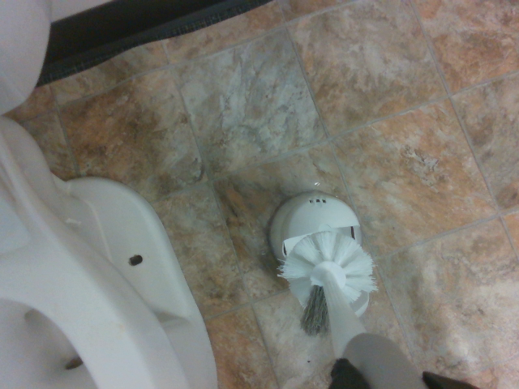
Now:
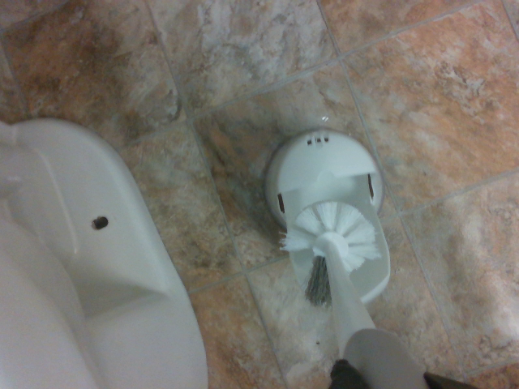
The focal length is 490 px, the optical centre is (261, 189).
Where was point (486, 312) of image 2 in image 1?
[441, 338]
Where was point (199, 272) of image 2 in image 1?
[214, 302]
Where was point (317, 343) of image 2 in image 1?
[308, 361]
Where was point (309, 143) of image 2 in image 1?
[311, 201]
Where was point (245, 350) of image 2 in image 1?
[250, 369]
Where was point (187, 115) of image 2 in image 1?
[208, 177]
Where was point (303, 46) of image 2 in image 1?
[301, 129]
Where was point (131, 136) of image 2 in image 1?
[163, 192]
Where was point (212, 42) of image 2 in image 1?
[230, 123]
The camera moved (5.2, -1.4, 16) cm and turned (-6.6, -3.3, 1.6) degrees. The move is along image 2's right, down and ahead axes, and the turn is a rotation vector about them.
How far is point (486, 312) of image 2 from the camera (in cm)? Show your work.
In image 1: (441, 338)
Lens distortion: small
With the camera's turn undone = (441, 338) rotated by (6.6, 3.3, -1.6) degrees = (472, 275)
Parallax in y = 275 - 312 = -37 px
Pixels from centre = 275 - 189 = 86 px
Depth = (focal length * move down - pixels from centre * move ahead) / parallax = (490 * (-1.4) - 86 * 16) / (-37) = (-686 - 1376) / (-37) = -2062 / (-37) = 55.7 cm
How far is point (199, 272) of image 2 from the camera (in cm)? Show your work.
In image 1: (214, 302)
Lens distortion: small
With the camera's turn undone = (214, 302) rotated by (6.6, 3.3, -1.6) degrees = (245, 244)
Parallax in x = 245 - 199 = 46 px
Pixels from centre = 245 - 261 = -16 px
Depth = (focal length * move right - pixels from centre * move ahead) / parallax = (490 * 5.2 - (-16) * 16) / 46 = (2548 - (-256)) / 46 = 2804 / 46 = 61.0 cm
